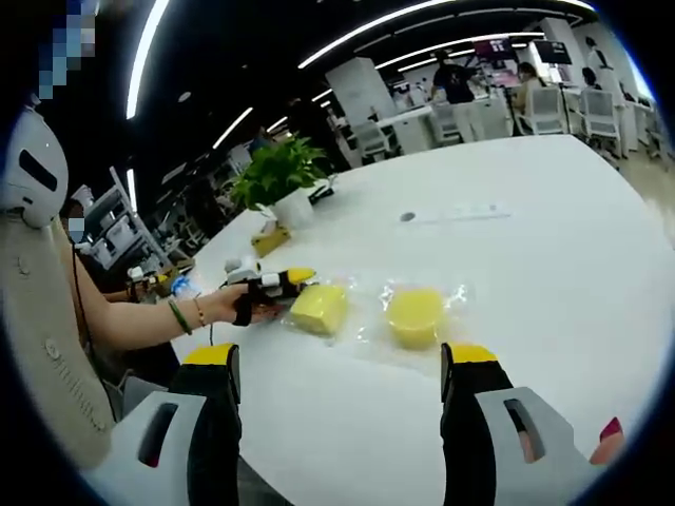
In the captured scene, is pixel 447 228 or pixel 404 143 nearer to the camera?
pixel 447 228

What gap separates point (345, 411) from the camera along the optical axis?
224 mm

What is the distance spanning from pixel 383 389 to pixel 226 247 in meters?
1.183

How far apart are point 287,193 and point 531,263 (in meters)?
0.719

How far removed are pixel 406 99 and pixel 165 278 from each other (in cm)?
591.7

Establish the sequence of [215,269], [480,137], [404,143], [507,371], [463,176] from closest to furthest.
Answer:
[507,371] → [463,176] → [215,269] → [480,137] → [404,143]

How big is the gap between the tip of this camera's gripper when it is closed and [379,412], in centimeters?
16.1

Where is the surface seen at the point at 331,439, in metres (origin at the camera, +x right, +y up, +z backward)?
(-0.009, -0.229, -0.196)

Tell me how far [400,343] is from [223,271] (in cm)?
81.0

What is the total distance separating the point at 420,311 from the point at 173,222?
236.28 inches

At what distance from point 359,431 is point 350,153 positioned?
14.915 ft

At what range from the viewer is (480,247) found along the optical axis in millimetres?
334

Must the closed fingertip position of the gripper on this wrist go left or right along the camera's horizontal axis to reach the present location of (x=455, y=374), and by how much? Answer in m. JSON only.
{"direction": "right", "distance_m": 0.039}

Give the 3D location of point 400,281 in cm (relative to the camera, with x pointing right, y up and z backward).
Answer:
(10.5, -5.7, -37.0)

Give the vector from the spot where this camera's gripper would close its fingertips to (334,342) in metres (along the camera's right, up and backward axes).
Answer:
(-0.018, -0.090, -0.200)

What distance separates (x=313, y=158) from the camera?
0.727m

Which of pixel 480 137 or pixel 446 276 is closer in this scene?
pixel 446 276

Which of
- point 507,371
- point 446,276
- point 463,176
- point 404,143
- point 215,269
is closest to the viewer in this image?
point 507,371

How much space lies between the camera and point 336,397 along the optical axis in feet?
0.805

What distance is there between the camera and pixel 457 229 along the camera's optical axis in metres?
0.402

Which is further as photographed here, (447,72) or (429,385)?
(447,72)

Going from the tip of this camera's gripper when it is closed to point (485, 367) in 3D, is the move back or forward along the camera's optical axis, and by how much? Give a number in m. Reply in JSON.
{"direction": "back", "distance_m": 0.053}

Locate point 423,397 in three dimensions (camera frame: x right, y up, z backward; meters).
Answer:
(0.095, -0.168, -0.197)

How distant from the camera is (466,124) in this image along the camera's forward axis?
2.036 meters

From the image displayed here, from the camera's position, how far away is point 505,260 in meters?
0.282

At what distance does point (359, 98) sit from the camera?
4.638 metres

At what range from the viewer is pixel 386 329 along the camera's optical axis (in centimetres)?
30.4
